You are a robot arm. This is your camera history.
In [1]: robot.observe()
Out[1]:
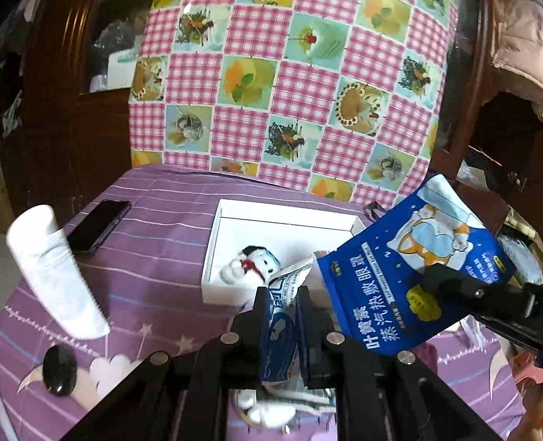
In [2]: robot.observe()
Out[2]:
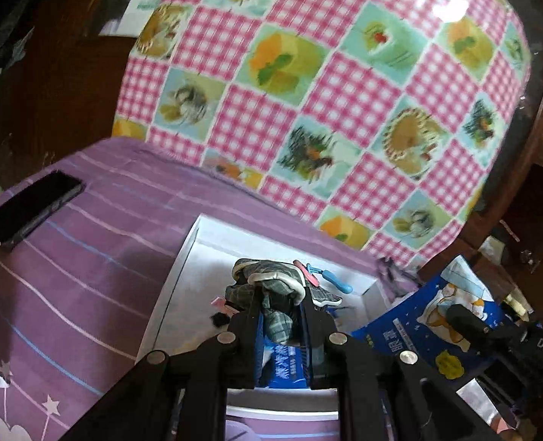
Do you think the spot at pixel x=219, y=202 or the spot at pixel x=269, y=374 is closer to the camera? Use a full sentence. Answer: Looking at the spot at pixel x=219, y=202 and the spot at pixel x=269, y=374, the camera sits closer to the spot at pixel x=269, y=374.
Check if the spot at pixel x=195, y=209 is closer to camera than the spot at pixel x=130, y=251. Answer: no
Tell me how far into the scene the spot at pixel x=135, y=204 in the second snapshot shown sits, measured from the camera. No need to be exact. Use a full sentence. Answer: The spot at pixel x=135, y=204 in the second snapshot shown lies at roughly 28 centimetres from the camera.
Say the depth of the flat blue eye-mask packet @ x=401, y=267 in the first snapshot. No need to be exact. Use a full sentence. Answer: By my estimate, the flat blue eye-mask packet @ x=401, y=267 in the first snapshot is 14 centimetres from the camera.
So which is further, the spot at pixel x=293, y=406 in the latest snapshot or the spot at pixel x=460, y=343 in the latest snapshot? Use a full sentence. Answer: Comparing how far the spot at pixel x=293, y=406 in the latest snapshot and the spot at pixel x=460, y=343 in the latest snapshot are from the camera, the farther is the spot at pixel x=293, y=406 in the latest snapshot.
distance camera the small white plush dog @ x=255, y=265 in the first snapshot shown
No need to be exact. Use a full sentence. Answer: The z-distance from the camera to the small white plush dog @ x=255, y=265 in the first snapshot shown is 28 centimetres.
